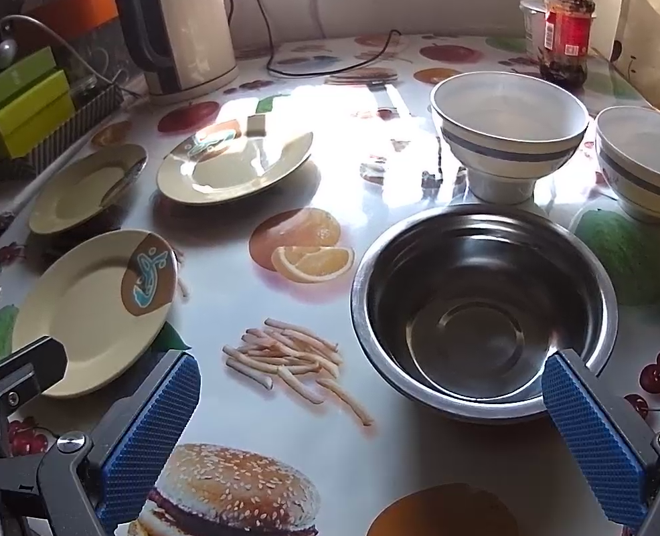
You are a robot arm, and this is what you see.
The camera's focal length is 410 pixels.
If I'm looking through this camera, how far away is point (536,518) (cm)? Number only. 13.8
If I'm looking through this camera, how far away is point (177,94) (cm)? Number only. 51.8
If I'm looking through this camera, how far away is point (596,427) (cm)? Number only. 7.2
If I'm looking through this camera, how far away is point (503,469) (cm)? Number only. 15.8
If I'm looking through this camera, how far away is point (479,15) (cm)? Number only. 57.8
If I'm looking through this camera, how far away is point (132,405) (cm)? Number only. 8.6
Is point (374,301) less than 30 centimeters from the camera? yes
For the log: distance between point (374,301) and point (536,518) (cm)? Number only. 13.0
